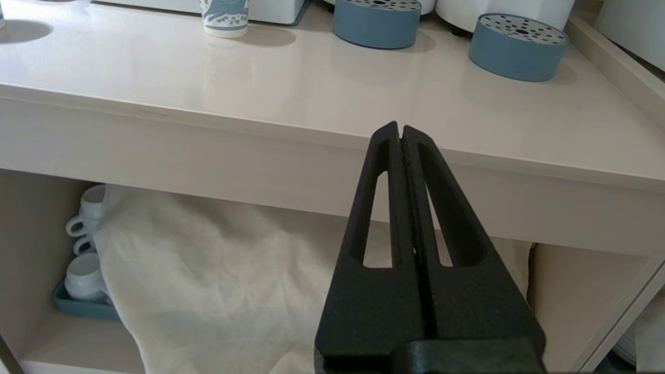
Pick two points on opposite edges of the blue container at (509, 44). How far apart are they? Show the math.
Actual size ≈ 11.3 cm
Endpoints: (473, 35), (561, 59)
Apparent size = √((561 − 473)² + (59 − 35)²) = 91 px
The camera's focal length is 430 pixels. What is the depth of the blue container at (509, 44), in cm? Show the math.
Distance = focal length × actual size ÷ apparent size = 430 × 11.3 ÷ 91 = 53.4 cm
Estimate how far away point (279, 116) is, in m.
0.390
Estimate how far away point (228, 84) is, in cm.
43.0
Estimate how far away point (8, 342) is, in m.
0.645
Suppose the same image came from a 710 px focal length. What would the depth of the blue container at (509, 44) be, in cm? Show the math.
Distance = focal length × actual size ÷ apparent size = 710 × 11.3 ÷ 91 = 88.2 cm
